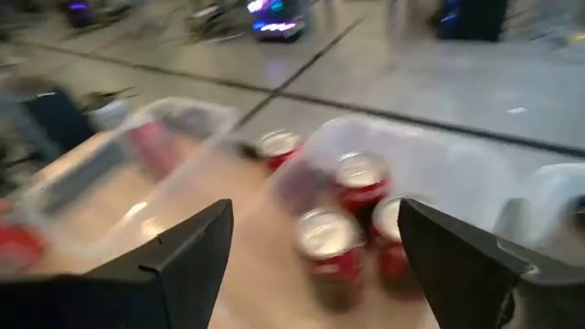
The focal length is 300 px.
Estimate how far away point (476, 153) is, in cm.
29.0
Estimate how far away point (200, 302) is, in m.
0.075
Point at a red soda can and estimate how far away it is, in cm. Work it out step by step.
Location: (151, 136)
Edge pixels: (139, 155), (169, 132)
Size in pixels = sqrt((169 - 139)^2 + (155 - 132)^2) = 38 px
True size: about 6.9 cm
Distance = focal length * true size / size in pixels = 300 * 6.9 / 38 = 54.5 cm
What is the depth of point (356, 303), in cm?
34.7
